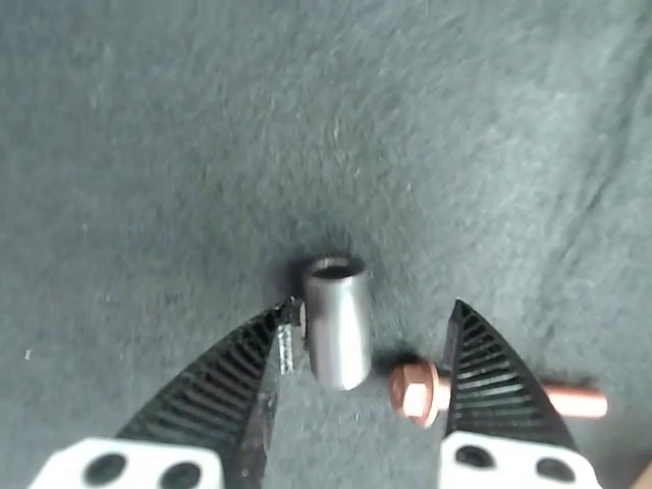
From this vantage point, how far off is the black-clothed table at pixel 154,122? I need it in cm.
12.7 cm

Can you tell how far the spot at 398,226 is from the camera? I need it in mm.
146 mm

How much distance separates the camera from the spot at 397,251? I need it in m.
0.149 m

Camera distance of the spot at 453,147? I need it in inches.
5.5 in

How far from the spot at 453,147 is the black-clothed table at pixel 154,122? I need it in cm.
8.7 cm

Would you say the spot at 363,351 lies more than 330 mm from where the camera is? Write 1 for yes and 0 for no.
0

